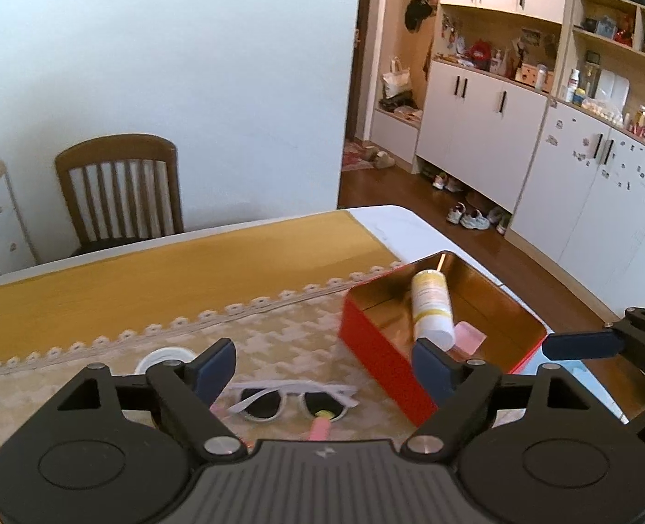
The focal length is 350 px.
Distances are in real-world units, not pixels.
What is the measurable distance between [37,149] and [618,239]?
253.6 centimetres

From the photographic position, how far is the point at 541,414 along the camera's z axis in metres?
0.06

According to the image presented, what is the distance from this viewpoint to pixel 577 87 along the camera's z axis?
4.593 ft

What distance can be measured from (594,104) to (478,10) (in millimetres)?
992

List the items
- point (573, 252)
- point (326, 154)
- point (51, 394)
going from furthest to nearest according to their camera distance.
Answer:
point (573, 252) > point (326, 154) > point (51, 394)

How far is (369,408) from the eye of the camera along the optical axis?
32.5 centimetres

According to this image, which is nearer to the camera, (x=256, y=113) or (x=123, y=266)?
(x=123, y=266)

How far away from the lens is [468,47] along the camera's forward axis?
6.843ft

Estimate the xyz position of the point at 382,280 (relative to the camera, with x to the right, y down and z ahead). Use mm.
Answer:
(69, 22, 399)

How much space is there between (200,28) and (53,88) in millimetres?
497

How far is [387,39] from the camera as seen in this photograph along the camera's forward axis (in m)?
2.51

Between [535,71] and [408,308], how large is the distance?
6.638 ft

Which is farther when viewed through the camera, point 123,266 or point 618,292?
point 618,292

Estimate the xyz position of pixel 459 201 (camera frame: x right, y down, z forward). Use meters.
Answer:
(0.996, -0.440, 2.351)

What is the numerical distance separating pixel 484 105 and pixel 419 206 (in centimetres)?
83.4

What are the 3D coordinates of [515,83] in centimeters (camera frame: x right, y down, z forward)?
(115.3, -106.6, 163.1)

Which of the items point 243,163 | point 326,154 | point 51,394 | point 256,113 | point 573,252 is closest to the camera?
point 51,394

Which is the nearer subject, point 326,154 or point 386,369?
point 386,369

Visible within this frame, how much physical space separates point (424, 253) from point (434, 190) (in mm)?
2155

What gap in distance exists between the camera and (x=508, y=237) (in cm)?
200.0

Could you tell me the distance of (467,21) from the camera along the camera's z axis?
1971 millimetres

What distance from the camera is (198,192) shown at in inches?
46.30

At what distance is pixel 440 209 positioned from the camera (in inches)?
89.58
